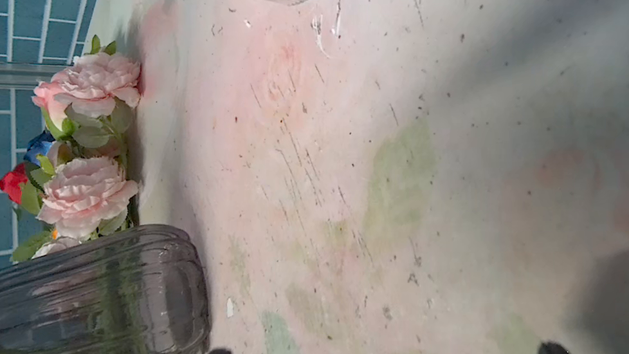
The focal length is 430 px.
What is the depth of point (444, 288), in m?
0.135
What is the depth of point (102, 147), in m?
0.414
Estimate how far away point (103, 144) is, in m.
0.412
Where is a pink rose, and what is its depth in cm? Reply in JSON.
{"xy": [87, 194], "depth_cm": 38.8}
